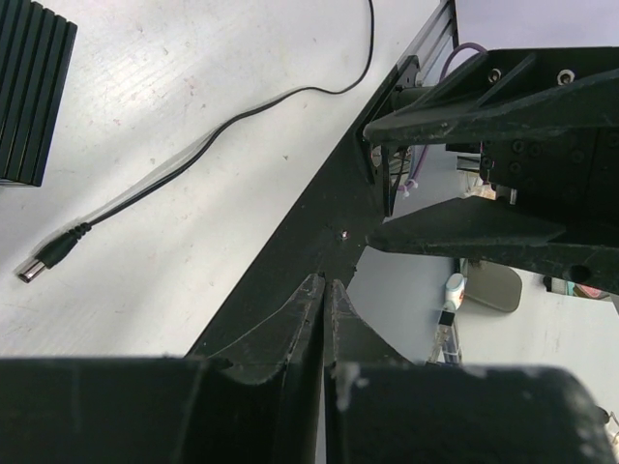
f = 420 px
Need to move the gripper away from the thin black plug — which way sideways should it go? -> right
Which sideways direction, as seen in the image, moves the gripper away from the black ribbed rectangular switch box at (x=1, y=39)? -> right
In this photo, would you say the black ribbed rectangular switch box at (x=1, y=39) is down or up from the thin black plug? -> up
